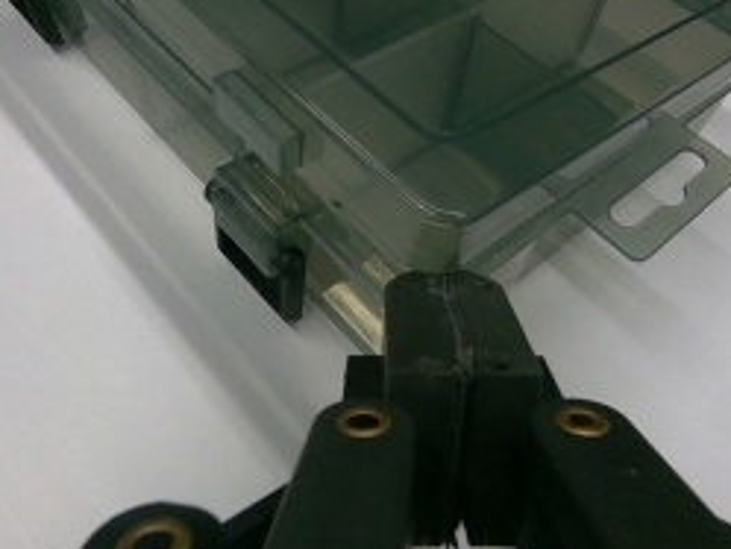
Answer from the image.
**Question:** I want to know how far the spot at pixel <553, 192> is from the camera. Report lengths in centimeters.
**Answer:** About 10.0 centimeters.

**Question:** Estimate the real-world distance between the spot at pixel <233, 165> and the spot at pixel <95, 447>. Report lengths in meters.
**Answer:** About 0.063 meters.

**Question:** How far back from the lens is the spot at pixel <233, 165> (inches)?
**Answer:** About 5.0 inches.

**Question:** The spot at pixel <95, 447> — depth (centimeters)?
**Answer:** About 12.9 centimeters.

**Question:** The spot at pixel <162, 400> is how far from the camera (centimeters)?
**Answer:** About 13.5 centimeters.

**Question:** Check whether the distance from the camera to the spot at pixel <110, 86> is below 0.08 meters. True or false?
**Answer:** False.

